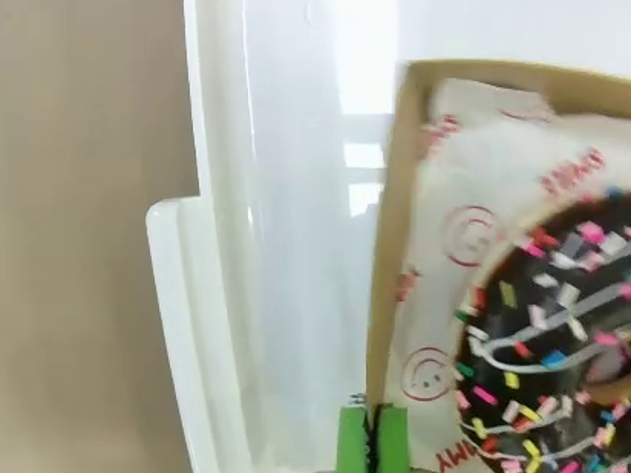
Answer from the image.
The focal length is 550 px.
distance from camera to point (467, 112) (centimeters)? Round it.
Answer: 14
Tell me how far into the scene point (202, 322) sits, measured from the camera. [centimeters] Round it.
Answer: 15
Say how far point (202, 322) is from point (496, 319). [centimeters] Round it.
Answer: 8
Which one is closer to the lens, point (120, 152) or point (379, 409), in this image?
Answer: point (379, 409)
Please report the distance between the lens and point (147, 262). [centimeters] Round it.
Answer: 18
